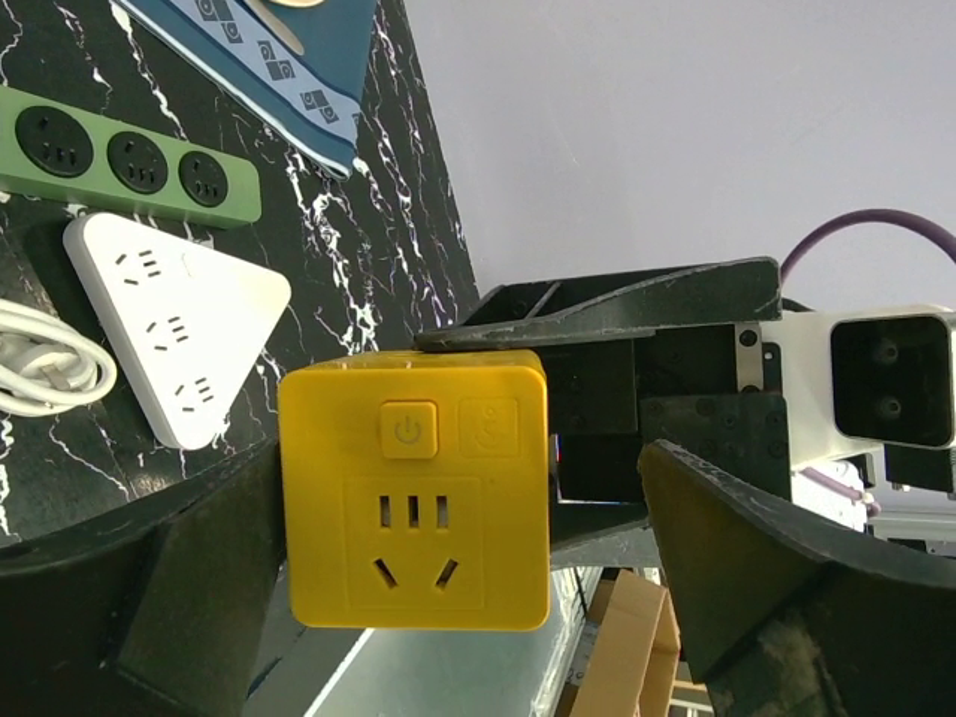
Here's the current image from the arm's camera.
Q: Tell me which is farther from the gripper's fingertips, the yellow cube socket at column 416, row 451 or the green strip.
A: The green strip.
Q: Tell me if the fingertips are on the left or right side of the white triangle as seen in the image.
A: Right.
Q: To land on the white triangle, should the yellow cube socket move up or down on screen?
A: Up.
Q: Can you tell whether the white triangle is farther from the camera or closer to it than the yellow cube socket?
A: Farther.
